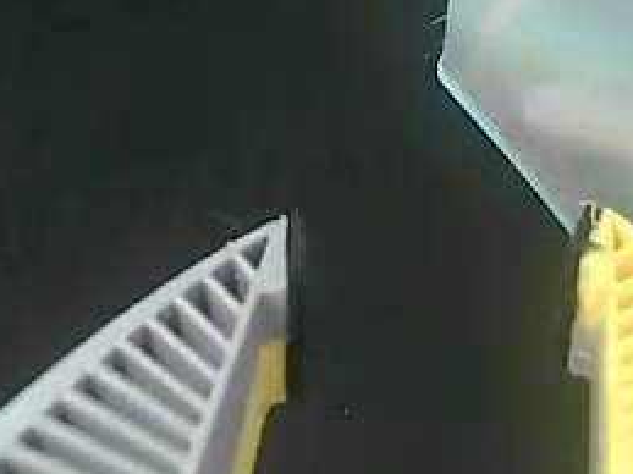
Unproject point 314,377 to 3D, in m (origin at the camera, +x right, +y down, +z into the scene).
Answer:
(0.000, 0.037, 0.304)

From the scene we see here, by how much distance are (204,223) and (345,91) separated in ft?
0.181

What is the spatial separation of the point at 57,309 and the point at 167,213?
0.038 m

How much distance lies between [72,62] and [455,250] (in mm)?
123

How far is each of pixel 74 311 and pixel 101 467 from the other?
0.218m

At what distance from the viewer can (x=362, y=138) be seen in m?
0.318

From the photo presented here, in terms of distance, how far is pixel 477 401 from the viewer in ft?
0.985

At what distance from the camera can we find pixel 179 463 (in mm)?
98

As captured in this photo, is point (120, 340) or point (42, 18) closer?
point (120, 340)

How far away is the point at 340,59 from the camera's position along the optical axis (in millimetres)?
324

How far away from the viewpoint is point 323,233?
12.29 inches

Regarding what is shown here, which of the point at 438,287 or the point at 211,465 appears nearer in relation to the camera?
the point at 211,465

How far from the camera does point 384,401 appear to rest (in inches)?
11.85

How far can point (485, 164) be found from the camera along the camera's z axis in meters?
0.315

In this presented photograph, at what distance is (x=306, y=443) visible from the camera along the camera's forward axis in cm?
30.0

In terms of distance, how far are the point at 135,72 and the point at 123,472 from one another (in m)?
0.241

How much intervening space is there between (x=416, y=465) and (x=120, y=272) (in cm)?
9.4

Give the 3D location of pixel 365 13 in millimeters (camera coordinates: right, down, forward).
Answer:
(14, -67, 327)

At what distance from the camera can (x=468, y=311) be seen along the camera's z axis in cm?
30.6

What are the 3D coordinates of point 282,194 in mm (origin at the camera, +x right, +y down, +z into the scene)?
(-10, -12, 315)
